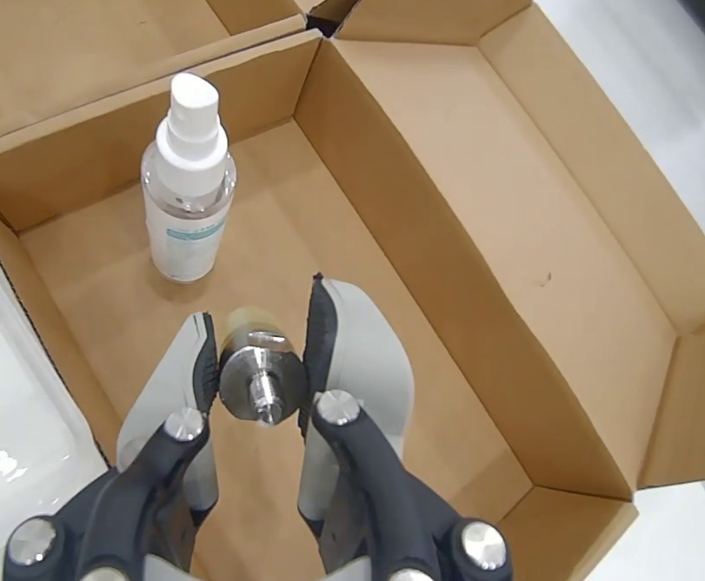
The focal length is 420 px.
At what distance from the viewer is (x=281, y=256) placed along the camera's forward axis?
269 millimetres

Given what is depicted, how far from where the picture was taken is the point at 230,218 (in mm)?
263

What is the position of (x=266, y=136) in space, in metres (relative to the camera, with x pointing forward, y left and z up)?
(0.291, 0.061, 0.108)

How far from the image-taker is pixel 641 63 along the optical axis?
1.78m

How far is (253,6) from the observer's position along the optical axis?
0.27 meters

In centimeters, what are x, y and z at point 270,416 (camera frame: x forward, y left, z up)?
(10.4, 2.1, -3.3)

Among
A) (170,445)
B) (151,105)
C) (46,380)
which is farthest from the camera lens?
(151,105)

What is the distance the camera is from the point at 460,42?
36.6 cm

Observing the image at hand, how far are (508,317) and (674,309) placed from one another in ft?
0.73

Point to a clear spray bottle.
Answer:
(188, 194)

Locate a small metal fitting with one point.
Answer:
[253, 382]

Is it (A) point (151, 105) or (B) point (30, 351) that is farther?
(A) point (151, 105)

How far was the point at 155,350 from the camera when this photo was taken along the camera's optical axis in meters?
0.22

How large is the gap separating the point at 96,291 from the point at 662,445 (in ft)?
1.14

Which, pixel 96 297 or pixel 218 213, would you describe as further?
pixel 96 297

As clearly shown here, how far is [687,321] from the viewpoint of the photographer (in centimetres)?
38.0

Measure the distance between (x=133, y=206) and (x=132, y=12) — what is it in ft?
0.50

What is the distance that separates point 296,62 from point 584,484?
0.31 meters

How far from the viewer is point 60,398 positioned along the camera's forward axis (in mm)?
124
